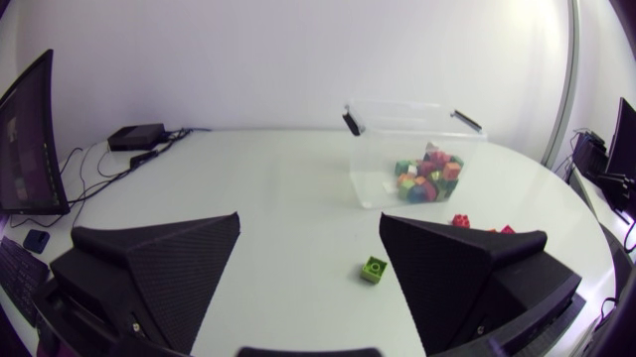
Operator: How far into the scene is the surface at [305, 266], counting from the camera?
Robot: 13 in
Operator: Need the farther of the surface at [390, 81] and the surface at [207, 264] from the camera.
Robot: the surface at [390, 81]
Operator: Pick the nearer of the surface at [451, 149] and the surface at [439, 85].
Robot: the surface at [451, 149]
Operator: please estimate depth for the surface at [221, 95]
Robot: 28 in
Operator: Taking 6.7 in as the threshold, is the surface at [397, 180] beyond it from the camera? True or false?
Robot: true
